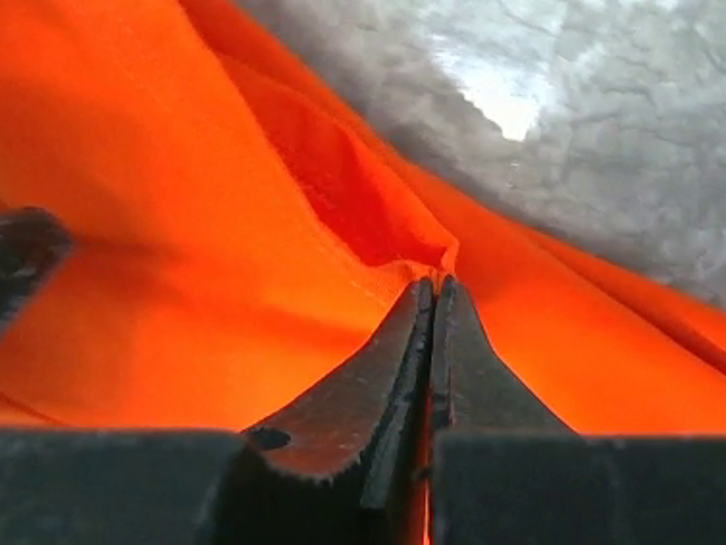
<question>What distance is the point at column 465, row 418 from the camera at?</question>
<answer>3.3 inches</answer>
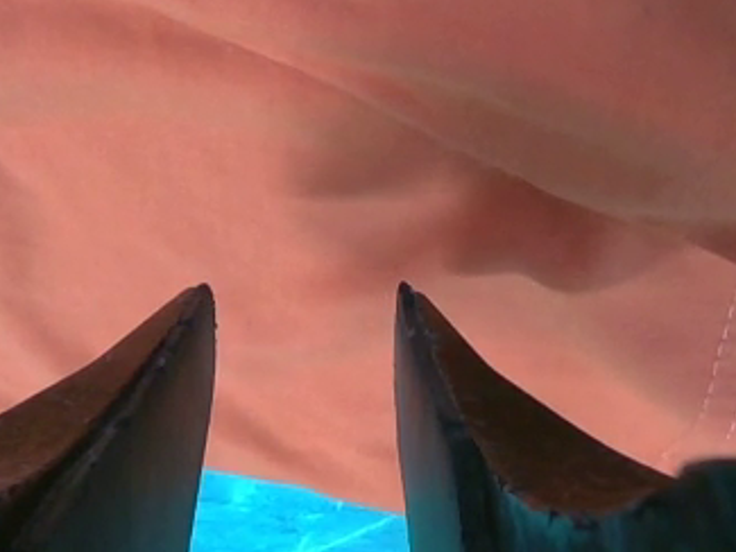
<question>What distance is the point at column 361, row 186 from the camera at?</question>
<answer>6.2 inches</answer>
